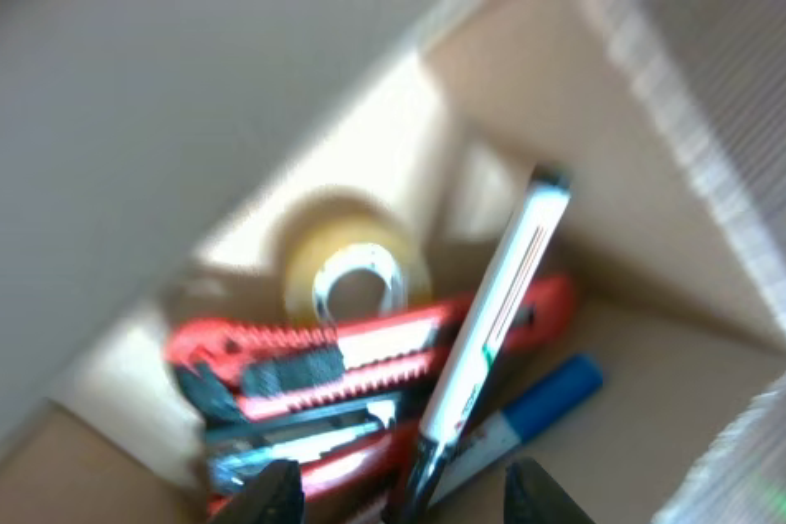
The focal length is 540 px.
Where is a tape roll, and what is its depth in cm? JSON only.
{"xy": [355, 245], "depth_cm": 19.7}
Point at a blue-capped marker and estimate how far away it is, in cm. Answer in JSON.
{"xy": [573, 381], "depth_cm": 20.0}
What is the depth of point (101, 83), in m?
0.178
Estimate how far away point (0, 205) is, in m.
0.177
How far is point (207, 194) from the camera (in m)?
0.193
